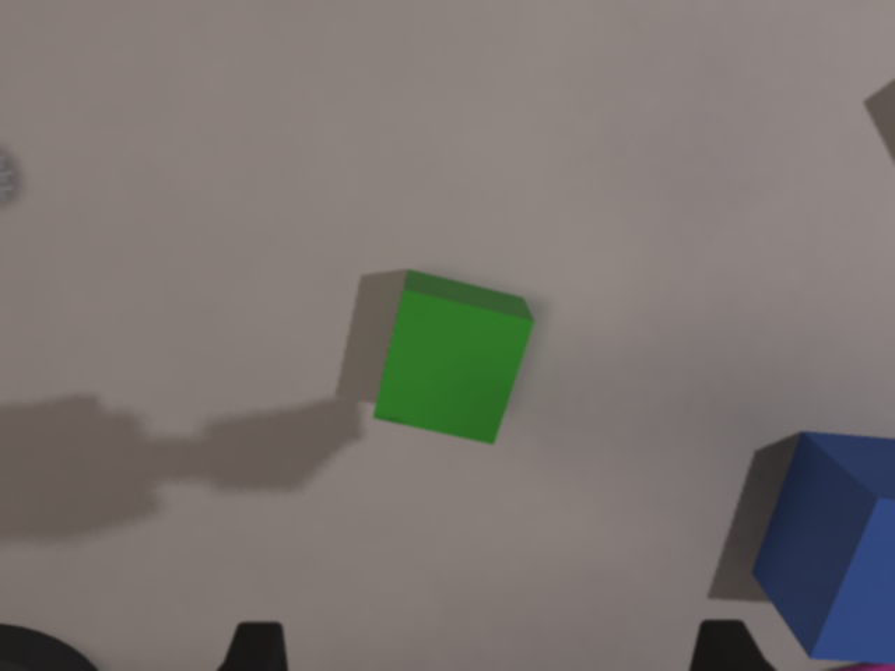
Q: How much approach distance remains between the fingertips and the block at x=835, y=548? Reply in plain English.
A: Looks like 3.6 in.
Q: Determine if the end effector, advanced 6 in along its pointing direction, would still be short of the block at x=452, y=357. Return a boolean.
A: False
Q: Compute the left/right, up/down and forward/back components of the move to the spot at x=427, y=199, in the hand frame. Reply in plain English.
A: Move 0.5 in to the left, 2.3 in up and 5.1 in forward.
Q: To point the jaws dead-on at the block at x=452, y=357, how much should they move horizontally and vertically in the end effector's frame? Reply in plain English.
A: Adjust 0.2 in to the left and 0.4 in up.
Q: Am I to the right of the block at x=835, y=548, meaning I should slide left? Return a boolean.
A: False
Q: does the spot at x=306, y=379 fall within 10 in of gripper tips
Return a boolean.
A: True
